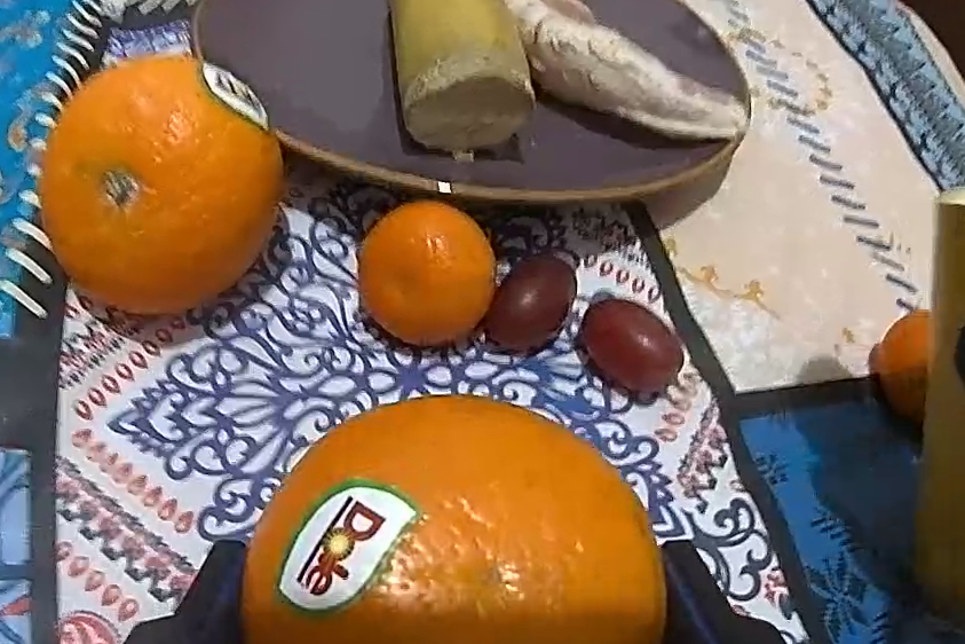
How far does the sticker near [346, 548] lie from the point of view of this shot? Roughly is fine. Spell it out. nine centimetres
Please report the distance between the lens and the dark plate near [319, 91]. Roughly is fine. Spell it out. twenty centimetres
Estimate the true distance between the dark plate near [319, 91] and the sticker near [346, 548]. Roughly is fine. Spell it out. sixteen centimetres
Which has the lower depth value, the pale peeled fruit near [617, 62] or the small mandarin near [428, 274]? the small mandarin
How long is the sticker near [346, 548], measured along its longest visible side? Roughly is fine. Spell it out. two centimetres
